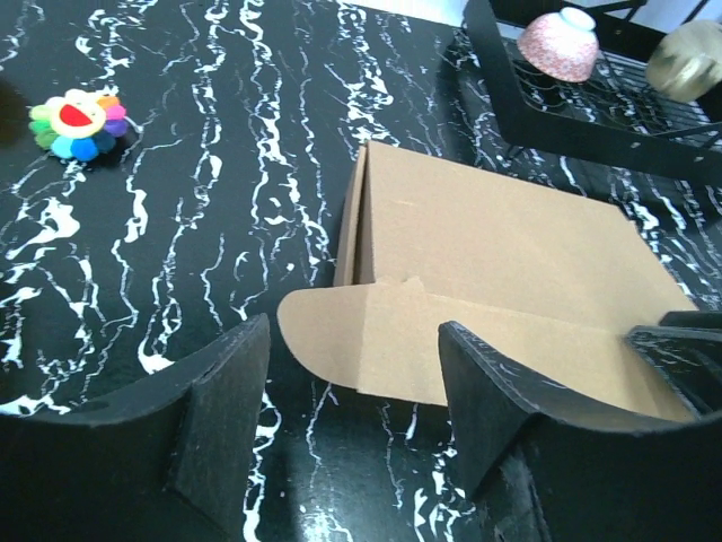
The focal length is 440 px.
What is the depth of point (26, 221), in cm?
31.6
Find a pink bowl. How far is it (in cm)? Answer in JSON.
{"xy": [560, 44], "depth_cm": 58.2}
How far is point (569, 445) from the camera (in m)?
0.064
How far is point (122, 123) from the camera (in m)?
0.366
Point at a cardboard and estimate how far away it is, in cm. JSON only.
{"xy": [543, 270], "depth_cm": 30.0}
